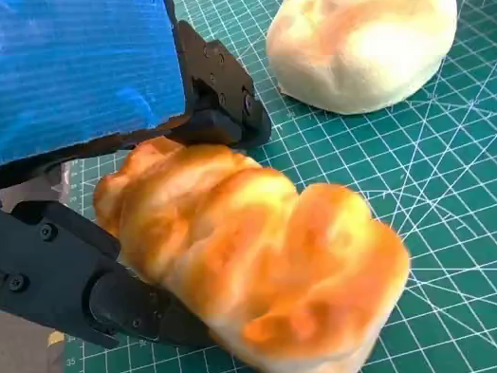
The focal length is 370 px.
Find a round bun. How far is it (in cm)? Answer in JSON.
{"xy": [361, 46], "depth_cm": 14.7}
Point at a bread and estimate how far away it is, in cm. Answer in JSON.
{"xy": [253, 251], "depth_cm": 10.2}
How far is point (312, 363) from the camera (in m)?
0.091
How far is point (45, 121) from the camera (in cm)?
5.8
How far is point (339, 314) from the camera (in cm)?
8.9
